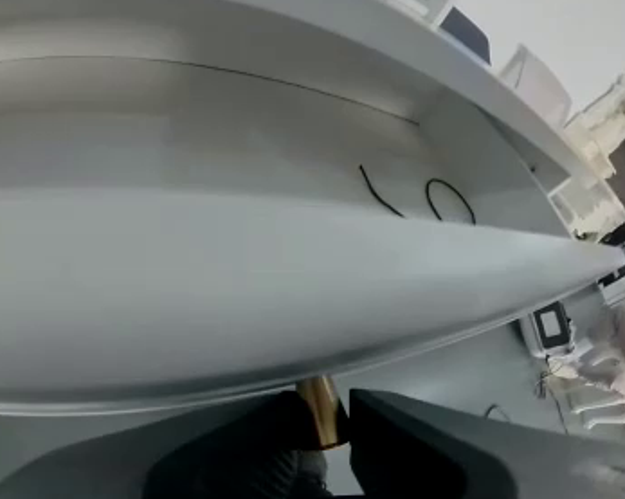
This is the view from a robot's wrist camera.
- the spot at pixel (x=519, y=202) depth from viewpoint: 25 centimetres
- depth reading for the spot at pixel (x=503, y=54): 64 centimetres
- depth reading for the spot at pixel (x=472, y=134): 28 centimetres
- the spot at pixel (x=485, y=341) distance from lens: 104 centimetres
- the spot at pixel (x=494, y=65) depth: 67 centimetres
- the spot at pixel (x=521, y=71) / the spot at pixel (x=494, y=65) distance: 9 centimetres
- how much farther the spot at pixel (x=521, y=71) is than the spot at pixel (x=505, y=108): 54 centimetres
